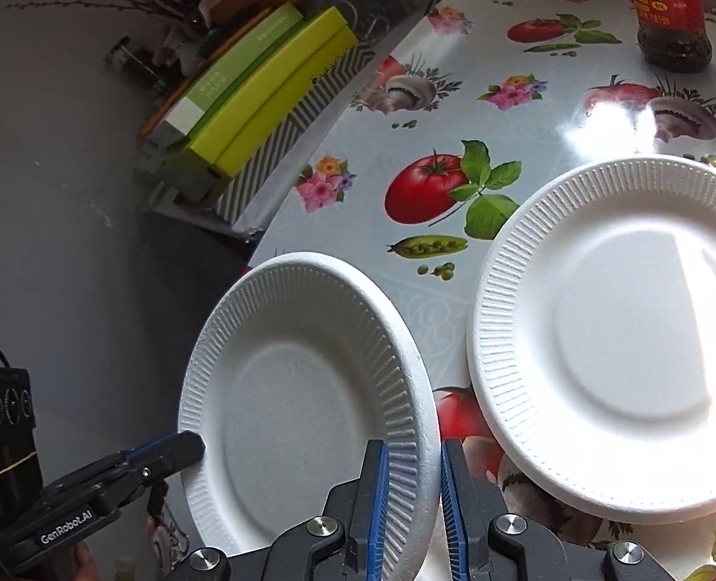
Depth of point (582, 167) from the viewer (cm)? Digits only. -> 17.3
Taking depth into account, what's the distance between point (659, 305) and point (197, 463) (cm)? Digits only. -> 25.3
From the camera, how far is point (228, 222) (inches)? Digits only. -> 17.5
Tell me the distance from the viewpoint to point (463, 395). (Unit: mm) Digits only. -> 178
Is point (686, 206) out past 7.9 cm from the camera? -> yep
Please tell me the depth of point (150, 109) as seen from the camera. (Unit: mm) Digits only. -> 833
